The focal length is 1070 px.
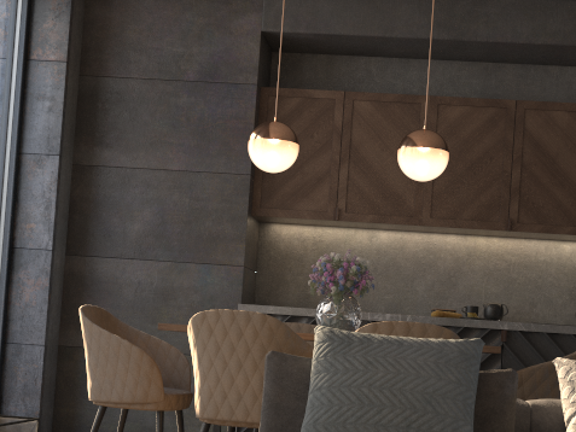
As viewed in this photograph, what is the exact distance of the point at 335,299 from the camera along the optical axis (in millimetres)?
4808

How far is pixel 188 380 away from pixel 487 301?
110 inches

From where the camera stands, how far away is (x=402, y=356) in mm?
3132

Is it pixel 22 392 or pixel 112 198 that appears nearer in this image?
pixel 22 392

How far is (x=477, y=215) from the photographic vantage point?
22.8 feet

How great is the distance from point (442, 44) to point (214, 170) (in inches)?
67.5

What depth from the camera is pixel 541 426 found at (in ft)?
10.6

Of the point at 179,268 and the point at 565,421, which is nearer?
the point at 565,421

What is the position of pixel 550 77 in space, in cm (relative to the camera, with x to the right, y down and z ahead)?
(180, -95, 736)

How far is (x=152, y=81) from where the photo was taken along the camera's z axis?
23.7 ft

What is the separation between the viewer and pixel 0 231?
6.76 metres

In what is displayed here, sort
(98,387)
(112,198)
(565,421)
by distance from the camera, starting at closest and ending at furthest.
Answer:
(565,421) → (98,387) → (112,198)

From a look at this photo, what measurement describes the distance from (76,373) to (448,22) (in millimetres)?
3337

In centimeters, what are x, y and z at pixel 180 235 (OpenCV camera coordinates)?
(-70, 14, 706)

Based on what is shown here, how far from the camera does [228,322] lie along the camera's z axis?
4125 mm

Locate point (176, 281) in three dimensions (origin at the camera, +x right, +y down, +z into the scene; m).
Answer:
(-0.73, 0.43, 7.02)

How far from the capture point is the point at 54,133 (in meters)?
6.91

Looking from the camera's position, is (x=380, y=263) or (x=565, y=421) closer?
(x=565, y=421)

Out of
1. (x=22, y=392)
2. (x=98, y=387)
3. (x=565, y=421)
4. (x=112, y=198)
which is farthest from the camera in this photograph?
(x=112, y=198)

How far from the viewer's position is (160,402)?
474 cm

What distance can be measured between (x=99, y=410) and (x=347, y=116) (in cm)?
306

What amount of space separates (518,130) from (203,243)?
2190 mm

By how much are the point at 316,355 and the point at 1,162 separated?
4.06m
